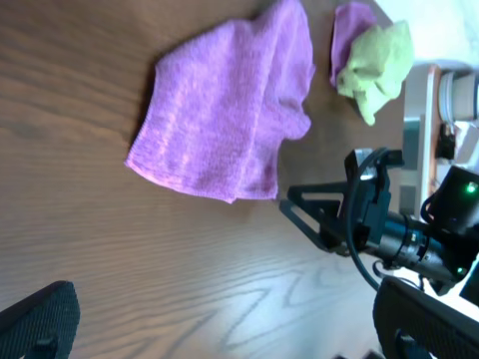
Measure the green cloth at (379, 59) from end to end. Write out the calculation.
Physical size ~ 15.4 cm
Edges: (358, 106), (396, 23)
Apparent size = sqrt((396 - 358)**2 + (106 - 23)**2) = 91 px
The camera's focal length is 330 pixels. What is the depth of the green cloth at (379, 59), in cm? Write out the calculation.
Distance = focal length * physical size / apparent size = 330 * 15.4 / 91 = 55.8 cm
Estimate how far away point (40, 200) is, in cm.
23.0
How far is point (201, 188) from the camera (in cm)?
33.4
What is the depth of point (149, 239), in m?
0.299
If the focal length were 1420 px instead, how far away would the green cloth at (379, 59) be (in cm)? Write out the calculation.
Distance = focal length * physical size / apparent size = 1420 * 15.4 / 91 = 240.3 cm
